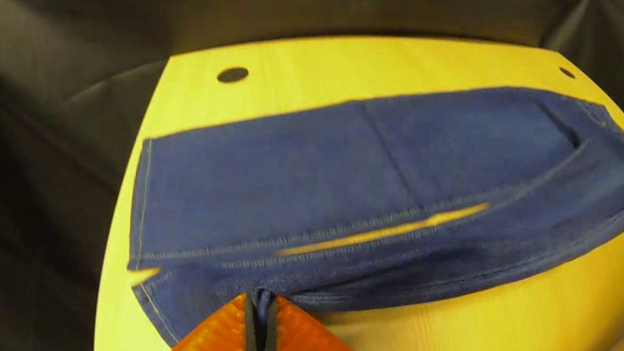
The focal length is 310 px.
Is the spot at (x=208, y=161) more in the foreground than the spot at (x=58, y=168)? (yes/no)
yes
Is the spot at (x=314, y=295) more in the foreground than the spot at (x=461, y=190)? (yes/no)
yes
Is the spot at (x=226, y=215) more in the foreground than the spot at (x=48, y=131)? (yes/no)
yes
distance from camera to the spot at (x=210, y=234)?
181mm
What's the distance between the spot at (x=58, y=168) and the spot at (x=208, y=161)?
447mm
